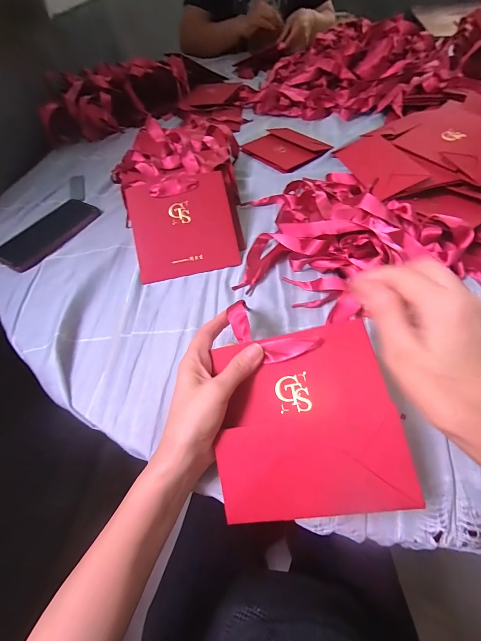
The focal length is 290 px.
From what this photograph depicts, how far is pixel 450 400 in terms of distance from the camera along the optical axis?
15.8 cm

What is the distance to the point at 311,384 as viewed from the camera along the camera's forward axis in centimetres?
23.8

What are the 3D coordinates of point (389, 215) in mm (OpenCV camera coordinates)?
(190, -134, 365)

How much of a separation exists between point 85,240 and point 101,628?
454mm

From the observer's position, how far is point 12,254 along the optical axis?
425 mm

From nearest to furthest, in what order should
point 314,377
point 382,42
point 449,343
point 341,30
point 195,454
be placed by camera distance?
point 449,343 < point 195,454 < point 314,377 < point 382,42 < point 341,30

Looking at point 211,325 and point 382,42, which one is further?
point 382,42

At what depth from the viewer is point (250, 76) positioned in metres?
0.82

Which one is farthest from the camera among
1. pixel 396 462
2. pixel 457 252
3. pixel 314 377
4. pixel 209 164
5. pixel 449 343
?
pixel 209 164

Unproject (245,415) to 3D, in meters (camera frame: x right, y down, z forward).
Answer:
(0.004, 0.079, 0.239)

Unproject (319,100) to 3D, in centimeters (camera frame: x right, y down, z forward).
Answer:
(18.2, -51.0, 66.7)

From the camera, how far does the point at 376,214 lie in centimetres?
36.4

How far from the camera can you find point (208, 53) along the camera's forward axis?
97.5 centimetres

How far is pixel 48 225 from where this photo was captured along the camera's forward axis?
1.533 feet

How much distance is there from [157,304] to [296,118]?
1.903 ft

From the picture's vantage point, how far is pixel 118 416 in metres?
0.29

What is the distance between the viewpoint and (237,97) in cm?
72.8

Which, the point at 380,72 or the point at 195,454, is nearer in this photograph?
the point at 195,454

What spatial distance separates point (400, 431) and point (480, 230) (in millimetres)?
311

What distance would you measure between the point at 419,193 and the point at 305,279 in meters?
0.20

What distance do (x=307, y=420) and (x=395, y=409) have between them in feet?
0.21

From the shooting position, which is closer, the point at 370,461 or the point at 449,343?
the point at 449,343

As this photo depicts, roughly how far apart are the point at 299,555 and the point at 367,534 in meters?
0.32
